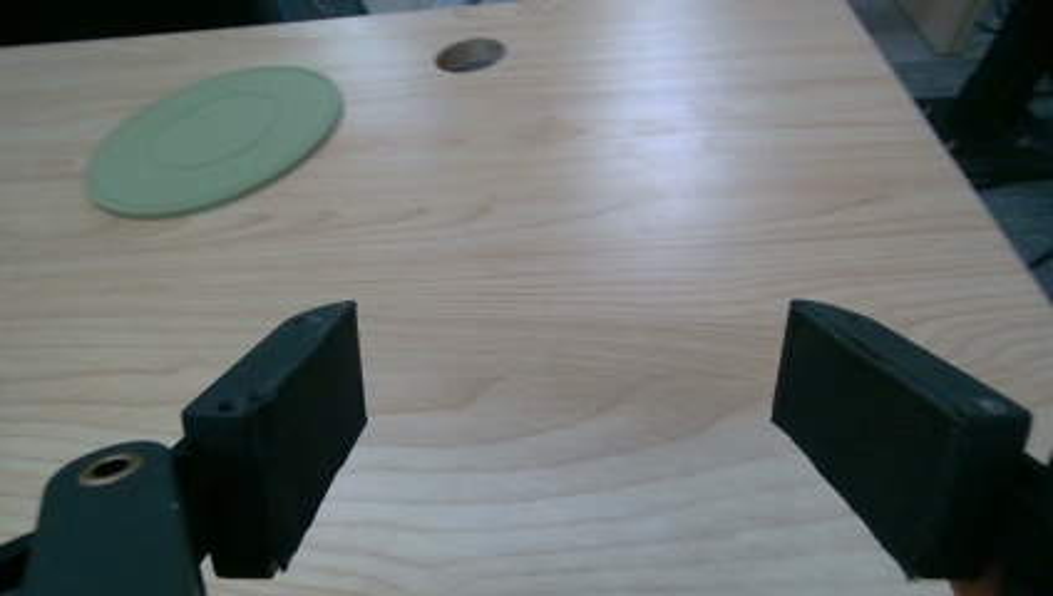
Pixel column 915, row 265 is zero centimetres above the table.
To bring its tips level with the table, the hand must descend eight centimetres.
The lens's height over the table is seventeen centimetres.
